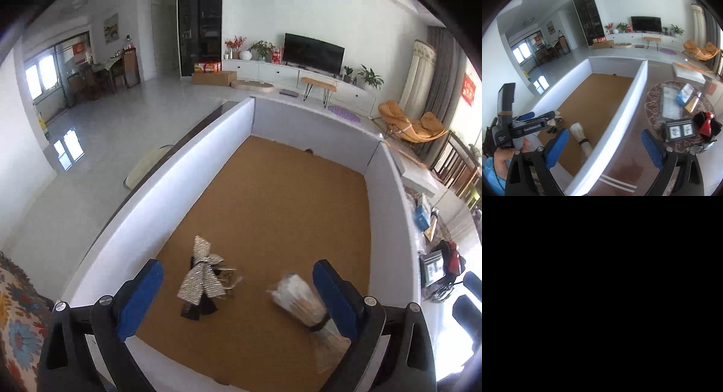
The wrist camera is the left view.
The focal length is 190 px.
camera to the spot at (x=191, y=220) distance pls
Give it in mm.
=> 261 millimeters
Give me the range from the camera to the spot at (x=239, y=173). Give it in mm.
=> 320 millimeters
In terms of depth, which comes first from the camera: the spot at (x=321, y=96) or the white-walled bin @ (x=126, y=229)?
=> The white-walled bin @ (x=126, y=229)
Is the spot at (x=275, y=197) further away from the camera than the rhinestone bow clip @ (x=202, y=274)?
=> Yes
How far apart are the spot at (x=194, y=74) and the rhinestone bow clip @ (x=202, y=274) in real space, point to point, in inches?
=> 123.1 inches
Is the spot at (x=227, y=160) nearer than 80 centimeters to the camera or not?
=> Yes
